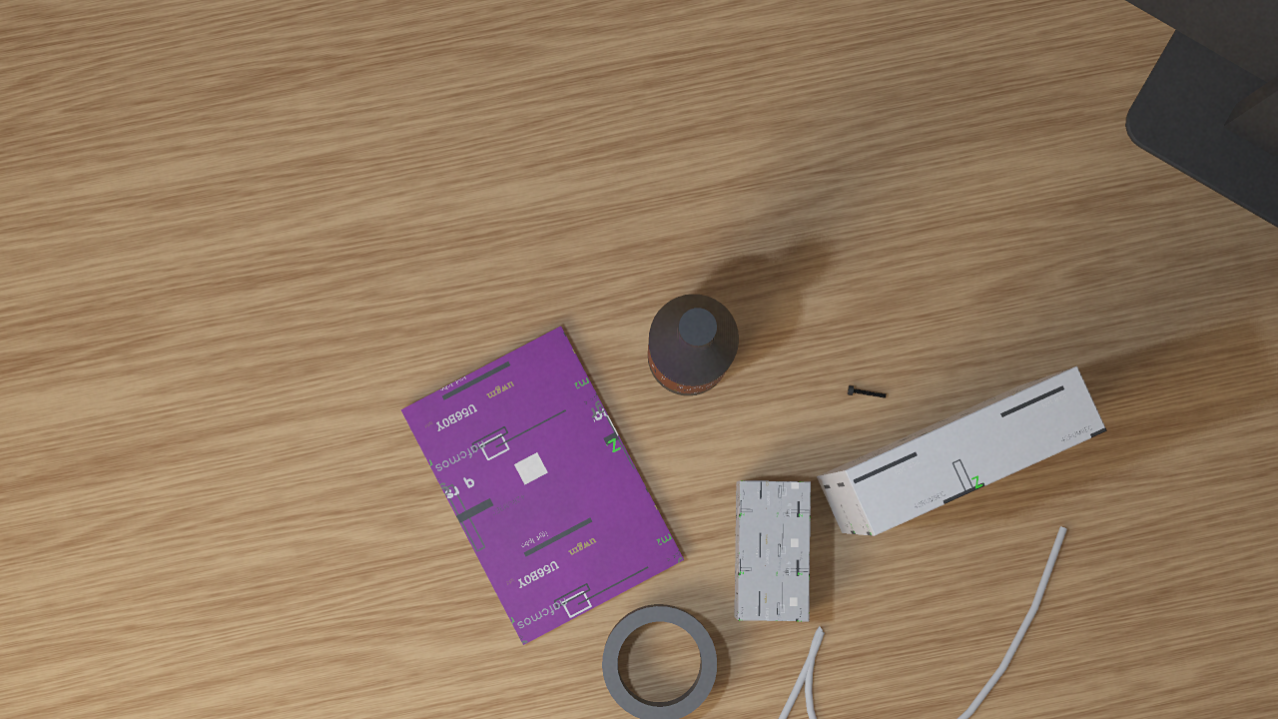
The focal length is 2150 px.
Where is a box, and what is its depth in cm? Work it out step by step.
Position in the image: (961, 453)
Edge pixels: (946, 419), (977, 488)
Size in the image = sqrt((977 - 946)^2 + (488 - 419)^2) = 76 px
True size: about 6.0 cm
Depth = focal length * true size / size in the image = 2150 * 6.0 / 76 = 169.7 cm
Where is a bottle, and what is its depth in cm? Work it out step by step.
Position in the image: (692, 344)
Edge pixels: (648, 345), (738, 345)
Size in the image = 738 - 648 = 90 px
True size: about 7.5 cm
Depth = focal length * true size / size in the image = 2150 * 7.5 / 90 = 179.2 cm
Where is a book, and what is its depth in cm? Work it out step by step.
Position in the image: (542, 485)
Edge pixels: (480, 368), (603, 602)
Size in the image = sqrt((603 - 480)^2 + (602 - 368)^2) = 264 px
True size: about 24.2 cm
Depth = focal length * true size / size in the image = 2150 * 24.2 / 264 = 197.1 cm
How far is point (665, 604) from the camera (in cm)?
197.2
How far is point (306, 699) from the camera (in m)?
1.969
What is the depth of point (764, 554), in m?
1.908
